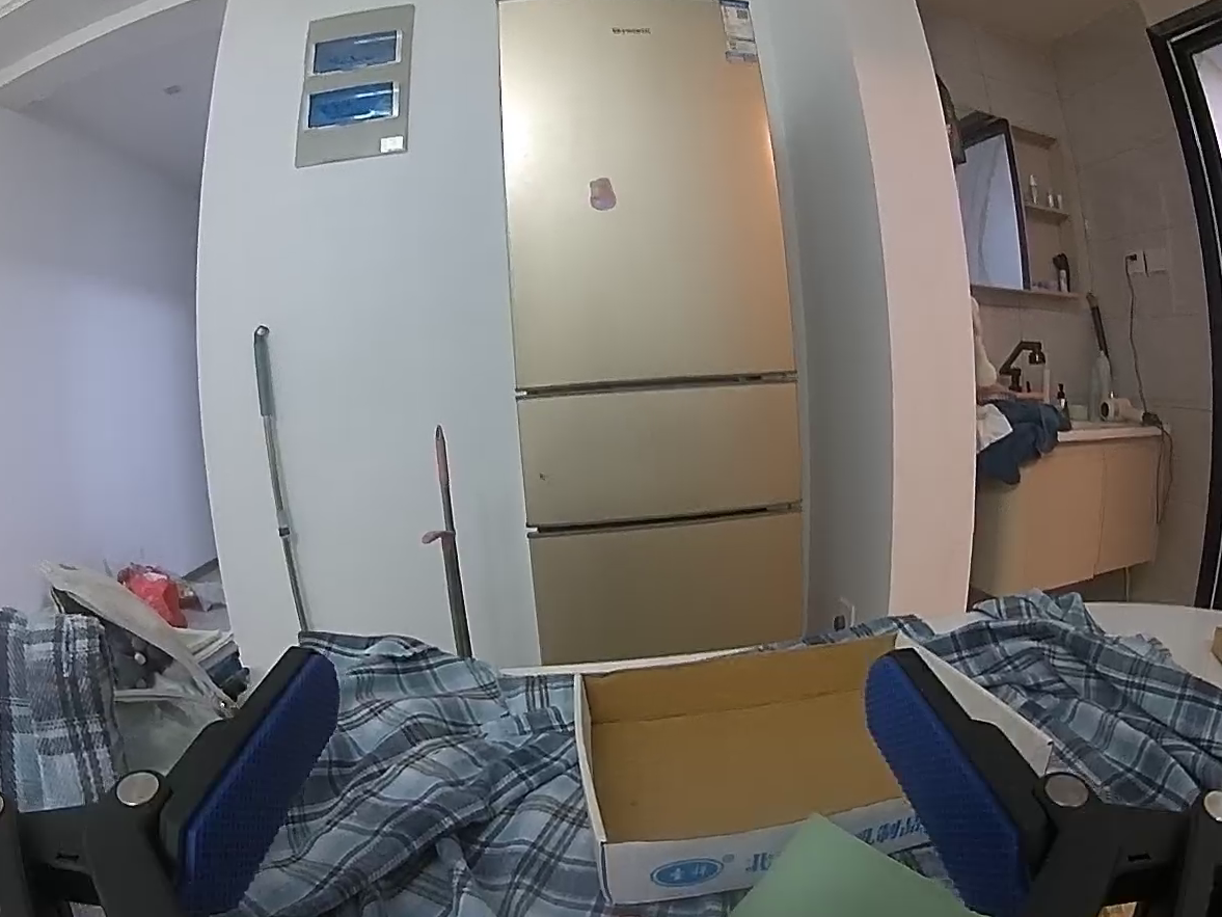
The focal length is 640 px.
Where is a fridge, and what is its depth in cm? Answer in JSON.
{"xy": [652, 326], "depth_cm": 112.9}
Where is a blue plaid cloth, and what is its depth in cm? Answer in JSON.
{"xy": [433, 846], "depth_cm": 26.5}
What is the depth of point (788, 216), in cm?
167.4
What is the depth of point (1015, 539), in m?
1.326
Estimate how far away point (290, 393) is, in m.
1.568
